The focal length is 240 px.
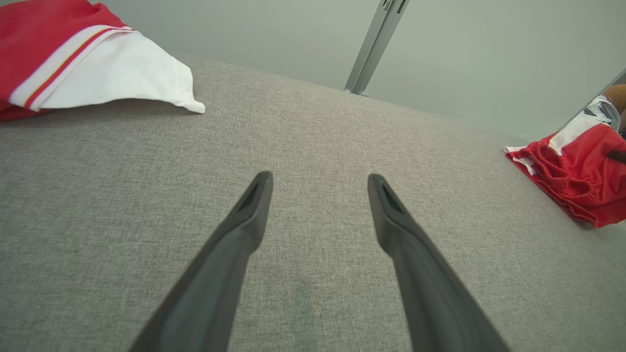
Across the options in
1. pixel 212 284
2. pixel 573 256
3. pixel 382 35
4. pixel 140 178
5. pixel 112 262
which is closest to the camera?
pixel 212 284

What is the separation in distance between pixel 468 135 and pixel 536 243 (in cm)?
20.8

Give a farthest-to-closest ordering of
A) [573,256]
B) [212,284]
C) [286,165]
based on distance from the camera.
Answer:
[573,256] > [286,165] > [212,284]

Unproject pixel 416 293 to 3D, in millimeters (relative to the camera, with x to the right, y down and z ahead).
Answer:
(29, 35, 65)

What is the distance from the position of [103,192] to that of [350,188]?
181mm

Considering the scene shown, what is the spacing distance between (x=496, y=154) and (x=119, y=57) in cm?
50.6

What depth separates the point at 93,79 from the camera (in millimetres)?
177

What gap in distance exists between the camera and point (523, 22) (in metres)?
0.636

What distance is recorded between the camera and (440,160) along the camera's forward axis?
30.1 centimetres

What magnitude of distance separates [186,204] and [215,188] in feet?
0.072

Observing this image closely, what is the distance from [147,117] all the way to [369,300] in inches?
8.89

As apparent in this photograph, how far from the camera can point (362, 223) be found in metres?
0.192

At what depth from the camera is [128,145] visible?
174mm

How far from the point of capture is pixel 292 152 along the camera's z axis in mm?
224

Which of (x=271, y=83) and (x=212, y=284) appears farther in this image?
(x=271, y=83)

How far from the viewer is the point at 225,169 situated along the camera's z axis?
0.187 meters

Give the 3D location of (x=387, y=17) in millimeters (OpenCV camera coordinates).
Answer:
(188, -382, 587)

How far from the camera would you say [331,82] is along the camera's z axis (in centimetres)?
68.6

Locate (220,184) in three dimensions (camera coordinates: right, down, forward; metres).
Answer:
(-0.068, 0.011, 0.176)

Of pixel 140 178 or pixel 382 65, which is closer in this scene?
pixel 140 178

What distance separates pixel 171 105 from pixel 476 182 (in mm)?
351

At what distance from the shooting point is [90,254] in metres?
0.123

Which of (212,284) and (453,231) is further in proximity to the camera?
(453,231)
